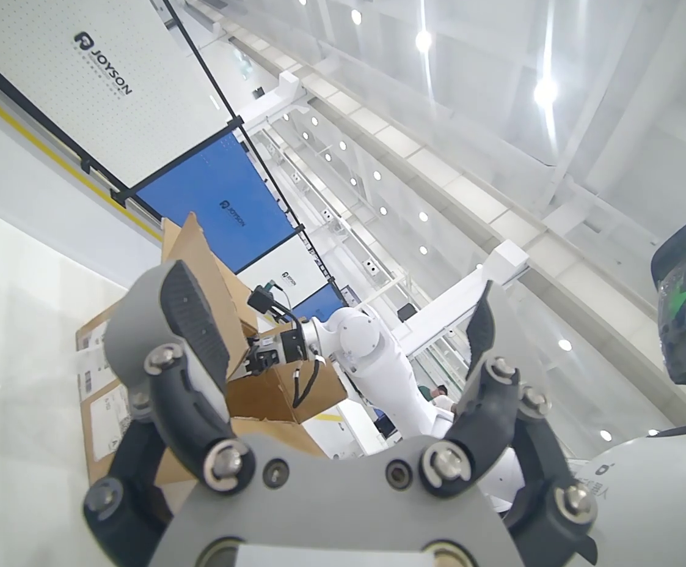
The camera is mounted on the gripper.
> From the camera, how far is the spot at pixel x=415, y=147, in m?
About 5.754 meters from the camera.
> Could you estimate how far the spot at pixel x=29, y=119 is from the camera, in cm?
The camera is 164.5 centimeters from the spot at pixel x=29, y=119.
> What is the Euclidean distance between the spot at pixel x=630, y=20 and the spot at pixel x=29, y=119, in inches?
roughly 193.6 inches
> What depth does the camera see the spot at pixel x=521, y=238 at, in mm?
It's 4636 millimeters away.
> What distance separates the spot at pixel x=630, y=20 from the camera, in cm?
Somewhere near 220.3 centimeters.
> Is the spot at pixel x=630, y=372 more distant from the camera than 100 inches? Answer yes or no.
Yes.
